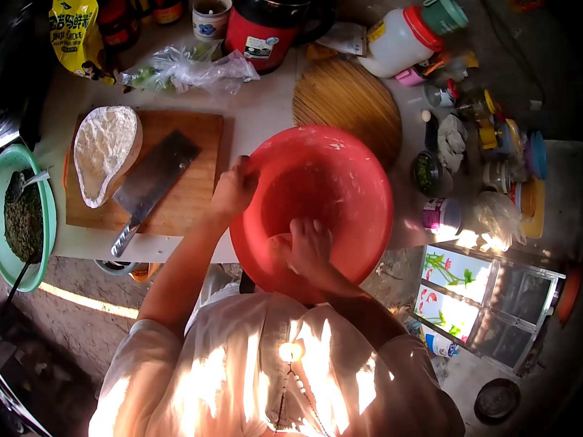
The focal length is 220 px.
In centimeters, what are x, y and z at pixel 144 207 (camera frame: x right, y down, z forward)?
(-31.8, -2.2, 40.9)

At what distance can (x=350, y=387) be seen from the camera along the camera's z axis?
0.181 metres

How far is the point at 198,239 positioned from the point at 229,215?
2.51 inches

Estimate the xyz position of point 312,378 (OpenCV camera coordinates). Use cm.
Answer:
(2.4, 16.7, 18.8)

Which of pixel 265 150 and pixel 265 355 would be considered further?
pixel 265 150

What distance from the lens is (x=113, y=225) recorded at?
0.398m

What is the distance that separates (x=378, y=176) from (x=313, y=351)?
1.299ft

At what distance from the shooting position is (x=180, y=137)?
42.5cm

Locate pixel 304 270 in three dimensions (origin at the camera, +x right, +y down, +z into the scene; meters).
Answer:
(0.025, 0.099, 0.419)

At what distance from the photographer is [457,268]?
1.336m

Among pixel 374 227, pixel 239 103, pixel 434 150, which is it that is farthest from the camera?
pixel 434 150

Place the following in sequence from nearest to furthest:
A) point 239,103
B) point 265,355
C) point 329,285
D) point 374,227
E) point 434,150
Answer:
point 265,355 < point 329,285 < point 239,103 < point 374,227 < point 434,150

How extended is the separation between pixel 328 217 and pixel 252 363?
44.6cm

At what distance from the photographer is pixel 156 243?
44.8cm

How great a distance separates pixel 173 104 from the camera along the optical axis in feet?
1.344

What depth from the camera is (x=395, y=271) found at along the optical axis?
68.88 inches

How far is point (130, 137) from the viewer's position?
1.066 ft

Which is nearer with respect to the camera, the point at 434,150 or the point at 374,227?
the point at 374,227

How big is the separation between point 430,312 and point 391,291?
44.0 centimetres

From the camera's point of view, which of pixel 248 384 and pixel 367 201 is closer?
pixel 248 384

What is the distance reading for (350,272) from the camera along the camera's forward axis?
19.85 inches

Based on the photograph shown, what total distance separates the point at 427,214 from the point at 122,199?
93.2 centimetres

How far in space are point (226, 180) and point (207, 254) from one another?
0.400 feet
